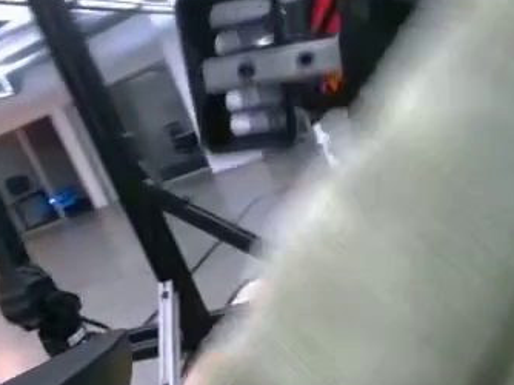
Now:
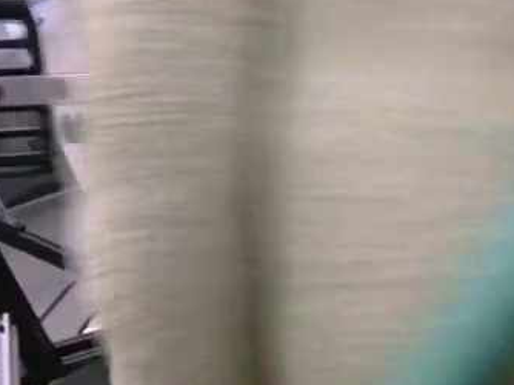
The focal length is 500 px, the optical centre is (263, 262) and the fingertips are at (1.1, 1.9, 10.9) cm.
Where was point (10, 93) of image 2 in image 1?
[260, 67]
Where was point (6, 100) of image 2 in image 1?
[257, 74]
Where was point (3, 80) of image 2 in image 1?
[255, 55]
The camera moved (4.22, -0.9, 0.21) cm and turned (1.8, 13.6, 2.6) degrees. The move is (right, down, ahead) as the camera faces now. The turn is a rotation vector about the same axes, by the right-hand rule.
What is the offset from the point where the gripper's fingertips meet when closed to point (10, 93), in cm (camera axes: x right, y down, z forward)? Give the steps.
In image 1: (260, 67)
Lens distortion: small
Without the rotation = (260, 67) rotated by (-1.8, -13.6, -2.6) degrees = (131, 82)
Shift in x = 131 - 10 = 121 px
Pixels from centre = 131 - 263 = -132 px
Depth = (focal length * move right - pixels from centre * move ahead) / shift = (500 * 4.22 - (-132) * 0.21) / 121 = (2110 - (-27.72)) / 121 = 2137.72 / 121 = 17.7 cm
Right of the camera = (x - centre x) * depth / focal length = (10 - 263) * 17.7 / 500 = -9.0 cm
Down from the camera = (y - centre y) * depth / focal length = (93 - 262) * 17.7 / 500 = -6.0 cm
Offset = (right, down, depth) - fingertips = (-9.0, -6.0, 17.7) - (1.1, 1.9, 10.9) = (-10.1, -7.9, 6.8) cm
Between the fingers? no
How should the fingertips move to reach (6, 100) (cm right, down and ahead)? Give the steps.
In image 1: (257, 74)
Lens distortion: small
Without the rotation = (257, 74) rotated by (-1.8, -13.6, -2.6) degrees = (128, 89)
Shift in x = 128 - 6 = 122 px
Pixels from centre = 128 - 263 = -135 px
Depth = (focal length * move right - pixels from centre * move ahead) / shift = (500 * 4.22 - (-135) * 0.21) / 122 = (2110 - (-28.35)) / 122 = 2138.35 / 122 = 17.5 cm
Right of the camera = (x - centre x) * depth / focal length = (6 - 263) * 17.5 / 500 = -9.0 cm
Down from the camera = (y - centre y) * depth / focal length = (100 - 262) * 17.5 / 500 = -5.7 cm
Offset = (right, down, depth) - fingertips = (-9.0, -5.7, 17.5) - (1.1, 1.9, 10.9) = (-10.1, -7.6, 6.6) cm
Between the fingers? no
